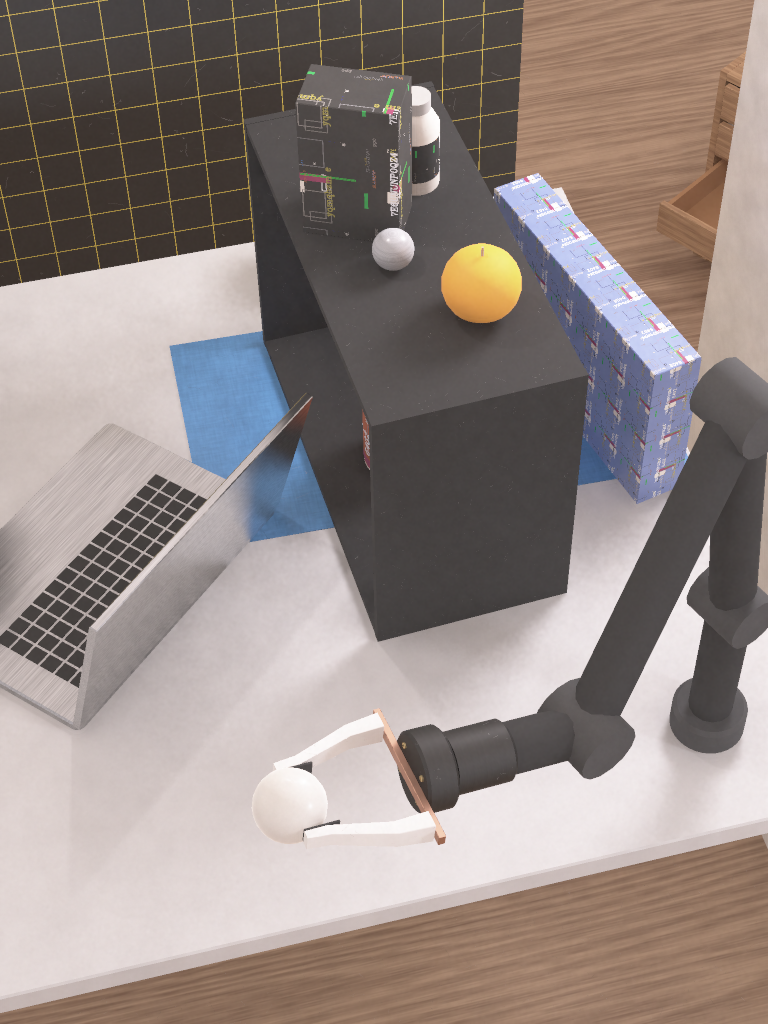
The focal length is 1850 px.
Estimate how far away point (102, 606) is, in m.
1.877
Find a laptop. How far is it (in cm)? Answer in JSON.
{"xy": [109, 546], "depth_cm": 192.8}
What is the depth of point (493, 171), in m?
2.552
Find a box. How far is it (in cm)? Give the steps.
Pixel: (354, 151)
Edge pixels: (353, 69), (353, 238)
Size in the image = 238 - 69 = 169 px
Real size ~ 16.3 cm
Depth = focal length * real size / size in the image = 1850 * 16.3 / 169 = 178.4 cm
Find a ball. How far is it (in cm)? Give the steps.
Pixel: (393, 249)
Edge pixels: (393, 228), (393, 270)
Size in the image = 270 - 228 = 42 px
Real size ~ 3.9 cm
Depth = focal length * real size / size in the image = 1850 * 3.9 / 42 = 171.8 cm
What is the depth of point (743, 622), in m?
1.609
